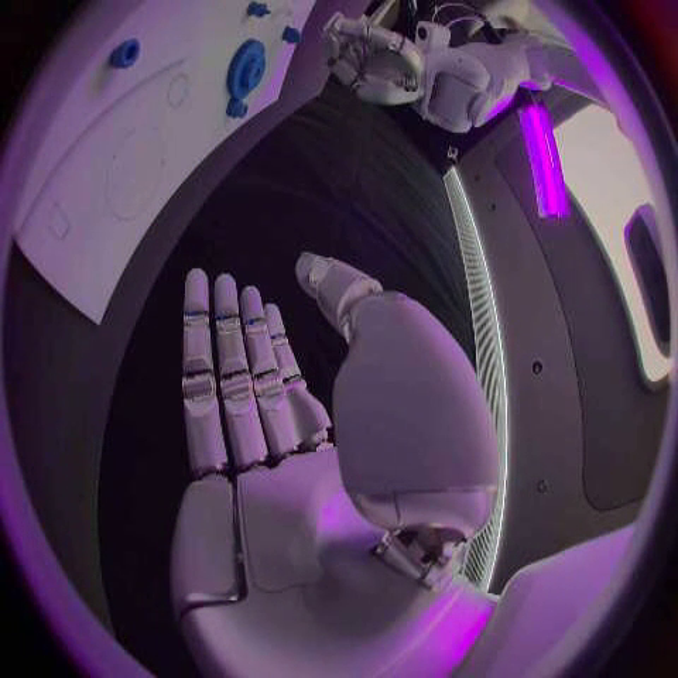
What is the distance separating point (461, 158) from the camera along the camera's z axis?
1860 mm

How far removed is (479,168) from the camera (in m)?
1.583

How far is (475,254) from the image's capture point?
5.182ft

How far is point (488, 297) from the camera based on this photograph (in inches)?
57.23

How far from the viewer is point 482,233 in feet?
5.207
